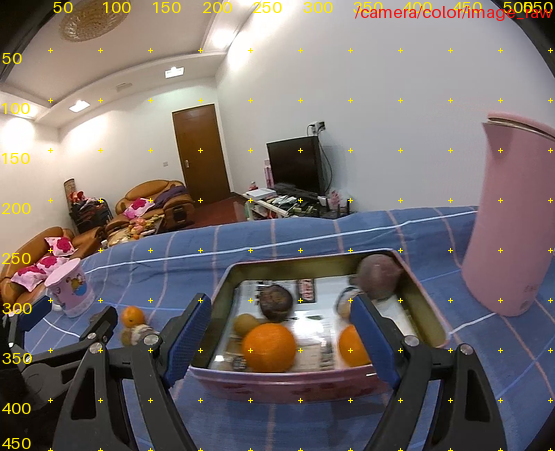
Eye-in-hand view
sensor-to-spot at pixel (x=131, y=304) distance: 27.1cm
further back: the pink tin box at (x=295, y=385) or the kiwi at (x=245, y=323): the kiwi
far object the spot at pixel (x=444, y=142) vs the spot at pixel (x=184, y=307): the spot at pixel (x=444, y=142)
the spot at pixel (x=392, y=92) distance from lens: 84.2cm
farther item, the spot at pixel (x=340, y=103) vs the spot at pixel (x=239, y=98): the spot at pixel (x=239, y=98)
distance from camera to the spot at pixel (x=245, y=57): 211.3cm
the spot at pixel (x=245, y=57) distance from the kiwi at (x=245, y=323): 323.7cm
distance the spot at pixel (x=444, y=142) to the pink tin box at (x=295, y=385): 112.7cm
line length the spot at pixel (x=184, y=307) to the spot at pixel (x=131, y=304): 10.7cm
